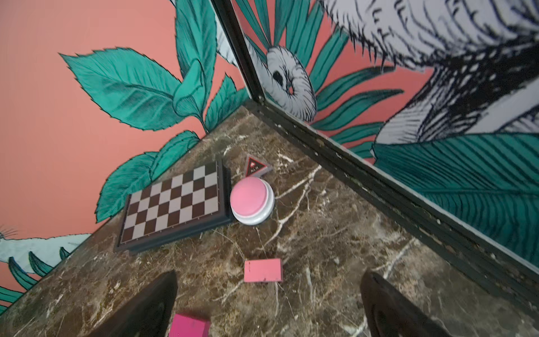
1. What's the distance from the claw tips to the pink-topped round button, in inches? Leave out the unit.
10.0
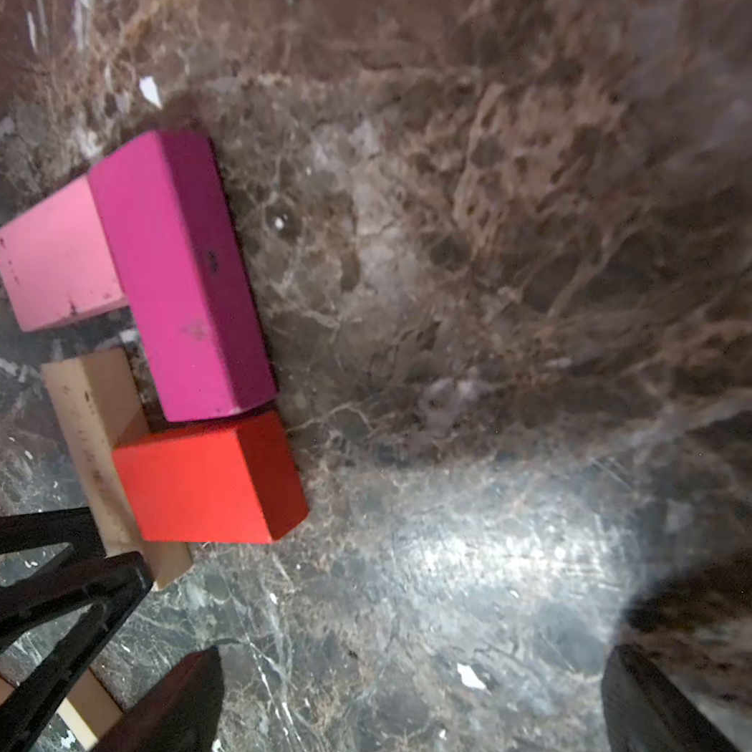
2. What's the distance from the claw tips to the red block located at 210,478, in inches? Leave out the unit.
2.7
